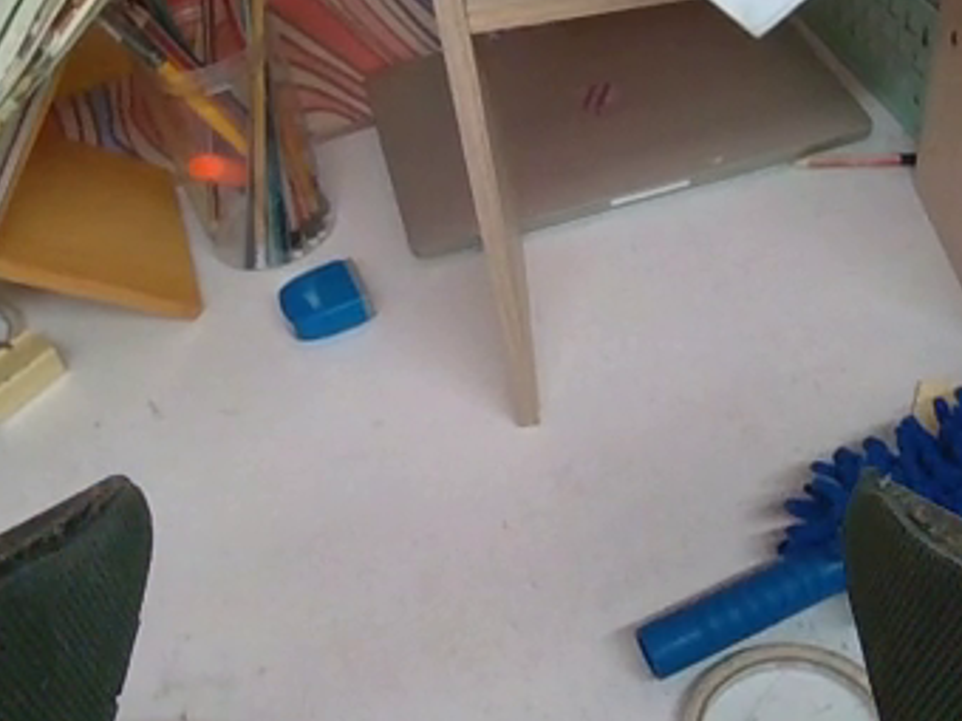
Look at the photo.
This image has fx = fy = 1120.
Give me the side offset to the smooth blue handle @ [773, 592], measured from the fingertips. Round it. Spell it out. Right twelve centimetres
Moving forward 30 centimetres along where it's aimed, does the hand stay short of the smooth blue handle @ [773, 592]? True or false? False
